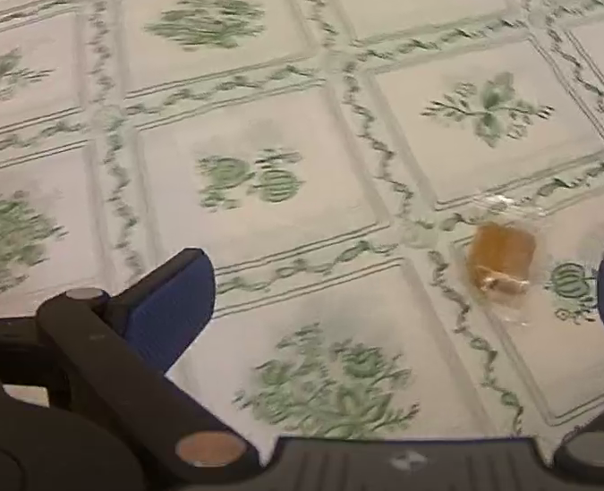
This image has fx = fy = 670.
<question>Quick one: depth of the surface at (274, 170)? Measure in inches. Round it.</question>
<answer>10in.</answer>
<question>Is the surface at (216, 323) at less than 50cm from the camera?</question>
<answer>Yep.</answer>
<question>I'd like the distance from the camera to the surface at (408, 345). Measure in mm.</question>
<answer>213mm.</answer>
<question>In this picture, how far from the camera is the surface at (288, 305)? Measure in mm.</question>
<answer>223mm.</answer>
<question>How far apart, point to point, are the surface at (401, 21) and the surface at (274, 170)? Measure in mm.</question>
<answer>100mm.</answer>
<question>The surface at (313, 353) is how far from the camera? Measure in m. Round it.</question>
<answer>0.21m.</answer>
